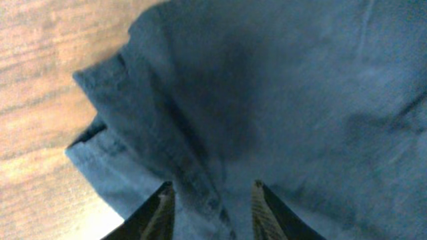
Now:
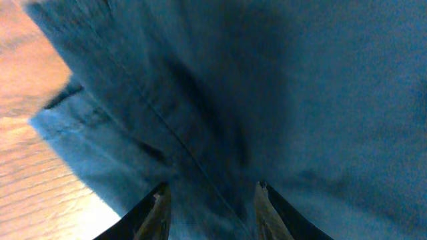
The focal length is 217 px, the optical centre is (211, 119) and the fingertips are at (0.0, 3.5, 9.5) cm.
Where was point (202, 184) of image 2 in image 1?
[194, 196]
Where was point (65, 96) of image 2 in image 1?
[93, 132]
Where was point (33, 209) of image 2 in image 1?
[61, 220]
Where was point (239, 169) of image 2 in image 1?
[221, 184]
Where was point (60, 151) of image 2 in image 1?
[87, 173]
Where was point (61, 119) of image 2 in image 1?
[90, 149]
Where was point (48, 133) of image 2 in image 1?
[79, 160]
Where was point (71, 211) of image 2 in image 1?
[91, 222]
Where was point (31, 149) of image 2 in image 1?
[61, 172]
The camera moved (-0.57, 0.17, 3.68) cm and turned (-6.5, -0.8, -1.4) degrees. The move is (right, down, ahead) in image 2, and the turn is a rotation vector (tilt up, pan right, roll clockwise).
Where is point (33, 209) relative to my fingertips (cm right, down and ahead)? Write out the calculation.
Same point in image 1: (61, 220)
Lens distortion: small
Without the rotation = (61, 220) rotated by (6.5, 0.8, 1.4) degrees = (70, 187)
Parallax in x = 70 - 33 = 37 px
Pixels from centre = 70 - 211 = -141 px
Depth = (focal length * move right - pixels from centre * move ahead) / parallax = (217 * (-0.57) - (-141) * 3.68) / 37 = (-123.69 - (-518.88)) / 37 = 395.19 / 37 = 10.7 cm
Right of the camera = (x - centre x) * depth / focal length = (33 - 211) * 10.7 / 217 = -8.8 cm
Down from the camera = (y - centre y) * depth / focal length = (209 - 119) * 10.7 / 217 = 4.4 cm
Offset = (right, down, depth) - fingertips = (-8.8, 4.4, 10.7) - (0.0, 3.5, 9.5) = (-8.8, 0.9, 1.2) cm
Between the fingers? no
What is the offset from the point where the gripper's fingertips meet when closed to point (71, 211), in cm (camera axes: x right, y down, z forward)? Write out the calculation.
Same point in image 1: (91, 222)
Lens distortion: small
Without the rotation = (91, 222) rotated by (6.5, 0.8, 1.4) degrees = (98, 190)
Parallax in x = 98 - 71 = 27 px
Pixels from centre = 98 - 211 = -113 px
Depth = (focal length * move right - pixels from centre * move ahead) / parallax = (217 * (-0.57) - (-113) * 3.68) / 27 = (-123.69 - (-415.84)) / 27 = 292.15 / 27 = 10.8 cm
Right of the camera = (x - centre x) * depth / focal length = (71 - 211) * 10.8 / 217 = -7.0 cm
Down from the camera = (y - centre y) * depth / focal length = (211 - 119) * 10.8 / 217 = 4.6 cm
Offset = (right, down, depth) - fingertips = (-7.0, 4.6, 10.8) - (0.0, 3.5, 9.5) = (-7.0, 1.1, 1.3) cm
Between the fingers? no
